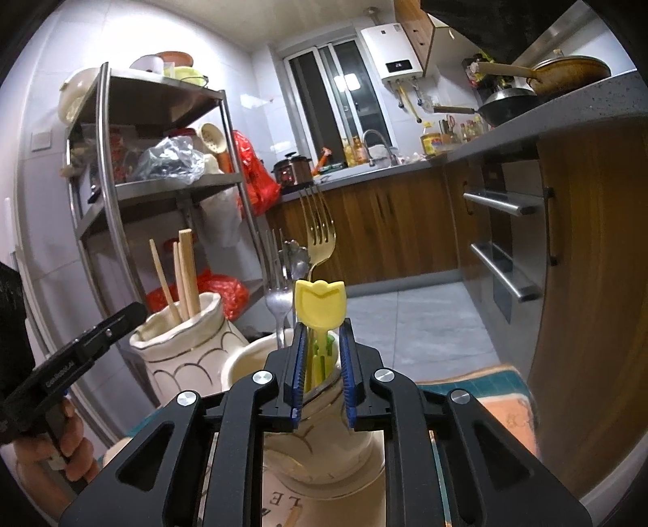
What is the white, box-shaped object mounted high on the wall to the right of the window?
It appears to be a wall-mounted water heater.

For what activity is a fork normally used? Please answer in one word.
Eating

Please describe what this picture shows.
The picture shows a kitchen with wooden cabinets and a metal shelving rack, while a black gripper in the foreground holds a yellow tulip-shaped item above a ceramic container of utensils.

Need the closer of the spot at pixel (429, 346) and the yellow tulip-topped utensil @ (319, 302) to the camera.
the yellow tulip-topped utensil @ (319, 302)

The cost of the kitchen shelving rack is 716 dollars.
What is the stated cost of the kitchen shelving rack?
716 dollars

